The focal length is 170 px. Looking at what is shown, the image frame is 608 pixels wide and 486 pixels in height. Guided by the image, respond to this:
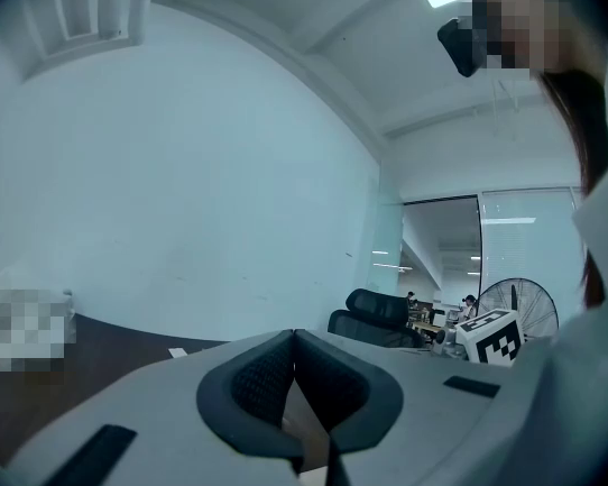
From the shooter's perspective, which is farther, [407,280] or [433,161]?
[407,280]

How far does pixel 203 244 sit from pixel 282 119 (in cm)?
97.1

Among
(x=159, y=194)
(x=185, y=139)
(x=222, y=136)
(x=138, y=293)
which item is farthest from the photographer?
(x=222, y=136)

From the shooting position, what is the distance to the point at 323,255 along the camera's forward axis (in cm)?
122.5

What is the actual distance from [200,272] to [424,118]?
3.352m

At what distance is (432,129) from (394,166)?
1018mm

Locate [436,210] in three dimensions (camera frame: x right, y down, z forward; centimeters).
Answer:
(291.4, -72.9, 319.9)

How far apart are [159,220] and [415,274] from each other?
773.3 centimetres

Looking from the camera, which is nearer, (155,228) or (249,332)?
(155,228)

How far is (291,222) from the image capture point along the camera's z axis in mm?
1038

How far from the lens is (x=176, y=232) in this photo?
0.622 m

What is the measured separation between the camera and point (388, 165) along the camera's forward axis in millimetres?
2629

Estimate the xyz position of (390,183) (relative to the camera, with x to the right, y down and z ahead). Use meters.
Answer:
(1.029, -0.706, 1.851)

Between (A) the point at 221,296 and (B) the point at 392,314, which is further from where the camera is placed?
(B) the point at 392,314

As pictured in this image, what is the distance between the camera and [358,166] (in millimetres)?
1634

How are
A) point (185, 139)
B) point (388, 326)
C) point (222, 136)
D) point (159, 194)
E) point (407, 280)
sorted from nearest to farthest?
point (159, 194), point (185, 139), point (222, 136), point (388, 326), point (407, 280)

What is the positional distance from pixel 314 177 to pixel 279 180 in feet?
1.040

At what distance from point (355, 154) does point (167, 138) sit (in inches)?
63.18

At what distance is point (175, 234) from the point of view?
619mm

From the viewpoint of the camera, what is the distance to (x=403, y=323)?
0.832 meters

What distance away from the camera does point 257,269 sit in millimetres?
872

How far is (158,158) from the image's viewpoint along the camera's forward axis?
566 millimetres

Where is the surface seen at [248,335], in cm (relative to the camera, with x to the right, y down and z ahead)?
(-29.6, 49.7, 81.3)
